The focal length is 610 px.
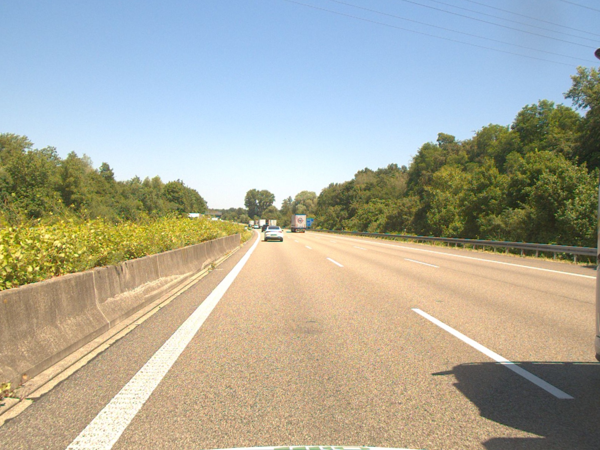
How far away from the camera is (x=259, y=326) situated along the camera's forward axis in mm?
9333

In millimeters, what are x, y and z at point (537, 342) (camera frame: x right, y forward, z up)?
(3180, 8186, -1498)

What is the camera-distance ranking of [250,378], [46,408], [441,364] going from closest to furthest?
[46,408]
[250,378]
[441,364]

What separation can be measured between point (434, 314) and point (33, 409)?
728 cm

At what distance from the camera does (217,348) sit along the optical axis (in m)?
7.66

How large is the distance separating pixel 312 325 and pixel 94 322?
3.23 meters

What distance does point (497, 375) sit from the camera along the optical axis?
643 centimetres

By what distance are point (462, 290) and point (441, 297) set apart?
1.77 meters

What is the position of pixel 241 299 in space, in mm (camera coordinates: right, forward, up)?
(-1222, 12718, -1492)

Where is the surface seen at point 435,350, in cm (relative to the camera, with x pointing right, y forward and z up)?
(170, 766, -150)

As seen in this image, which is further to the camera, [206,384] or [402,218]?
[402,218]

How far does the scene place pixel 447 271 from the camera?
68.3ft

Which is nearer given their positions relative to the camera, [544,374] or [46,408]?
[46,408]

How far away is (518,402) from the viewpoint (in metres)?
5.40

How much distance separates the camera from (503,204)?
4914 cm

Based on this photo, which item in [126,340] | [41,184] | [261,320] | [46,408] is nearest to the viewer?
[46,408]

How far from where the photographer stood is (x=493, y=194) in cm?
5115

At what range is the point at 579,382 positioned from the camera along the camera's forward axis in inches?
241

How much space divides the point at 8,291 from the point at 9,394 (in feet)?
4.76

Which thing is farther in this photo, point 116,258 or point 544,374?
point 116,258

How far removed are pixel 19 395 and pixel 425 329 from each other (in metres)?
5.89

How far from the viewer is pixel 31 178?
211ft

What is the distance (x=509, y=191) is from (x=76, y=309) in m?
43.3
